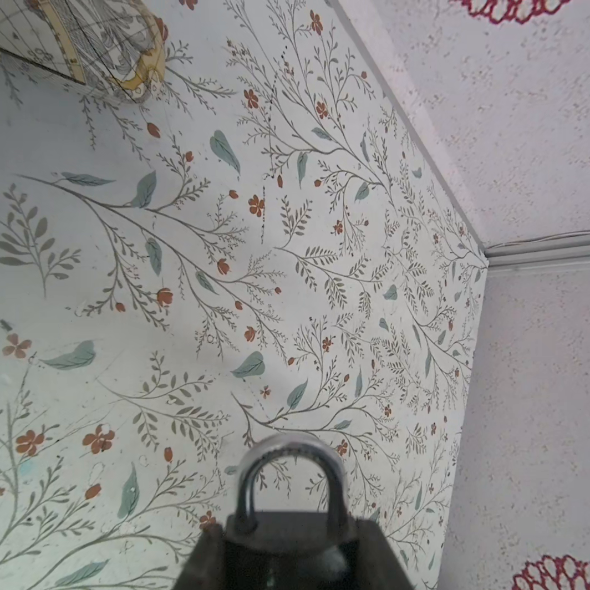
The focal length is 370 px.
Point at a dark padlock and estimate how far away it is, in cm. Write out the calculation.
Position in the image: (289, 550)
Edge pixels: (225, 541), (356, 541)
Size in the image = 356 − 225 = 131 px
Physical size ≈ 3.0 cm
Depth = focal length × physical size / size in the image = 370 × 3.0 / 131 = 8.5 cm
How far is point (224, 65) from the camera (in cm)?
29.1
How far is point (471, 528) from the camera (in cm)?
59.9
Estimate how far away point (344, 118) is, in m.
0.392
